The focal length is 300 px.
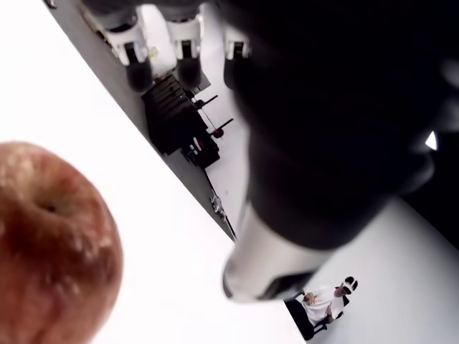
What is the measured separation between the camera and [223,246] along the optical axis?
559 millimetres

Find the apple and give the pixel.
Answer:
(50, 243)
